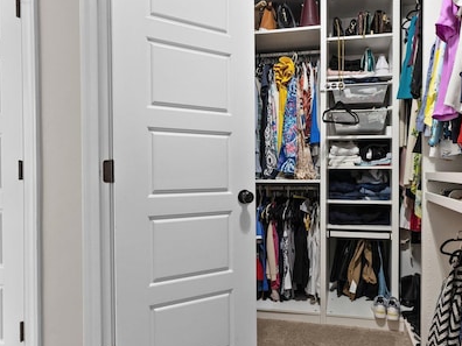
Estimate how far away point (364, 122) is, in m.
2.68
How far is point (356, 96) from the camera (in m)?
2.67
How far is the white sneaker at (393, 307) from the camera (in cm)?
263.3
